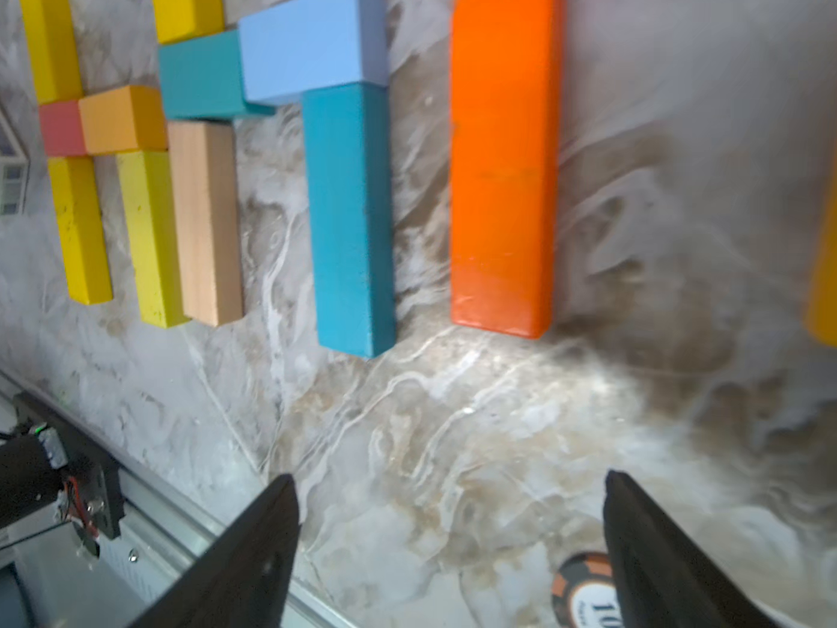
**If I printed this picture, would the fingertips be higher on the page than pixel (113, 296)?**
No.

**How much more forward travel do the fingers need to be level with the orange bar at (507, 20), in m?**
Looks like 0.059 metres.

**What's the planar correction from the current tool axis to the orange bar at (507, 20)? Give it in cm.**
Shift 1.3 centimetres to the right and 9.4 centimetres up.

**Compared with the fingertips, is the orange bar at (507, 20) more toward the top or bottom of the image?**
The orange bar at (507, 20) is closer to the top edge than the fingertips.

